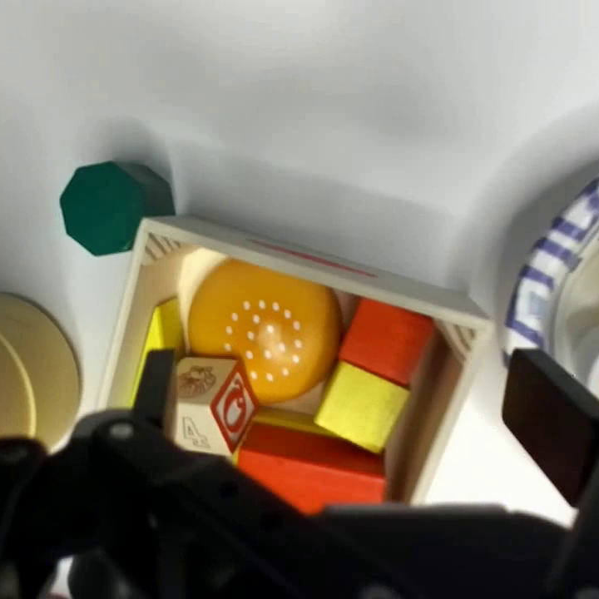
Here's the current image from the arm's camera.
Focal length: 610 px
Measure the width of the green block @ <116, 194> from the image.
1.9 inches

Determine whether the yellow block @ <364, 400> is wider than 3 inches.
No

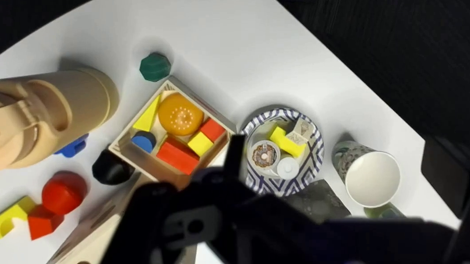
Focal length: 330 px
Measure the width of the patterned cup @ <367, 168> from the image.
4.2 inches

